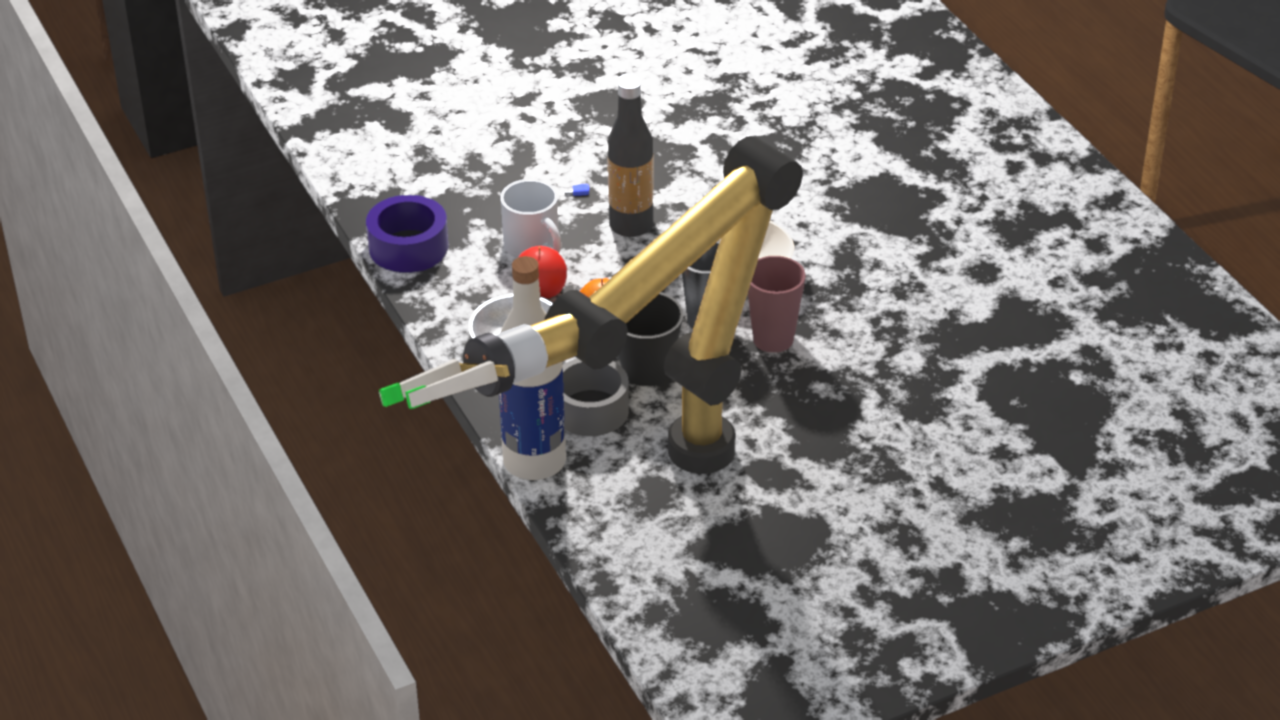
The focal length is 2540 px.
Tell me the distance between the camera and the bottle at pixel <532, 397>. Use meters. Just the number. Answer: 2.94
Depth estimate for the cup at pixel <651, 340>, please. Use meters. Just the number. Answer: 3.08
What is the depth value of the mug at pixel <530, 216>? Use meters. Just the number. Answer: 3.29
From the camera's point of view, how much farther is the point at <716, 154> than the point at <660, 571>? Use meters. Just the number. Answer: 0.60
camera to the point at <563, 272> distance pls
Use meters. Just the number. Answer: 3.25
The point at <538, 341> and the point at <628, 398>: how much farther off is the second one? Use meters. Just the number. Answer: 0.44
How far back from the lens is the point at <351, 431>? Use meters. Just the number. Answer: 3.98
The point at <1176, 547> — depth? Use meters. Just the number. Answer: 2.94
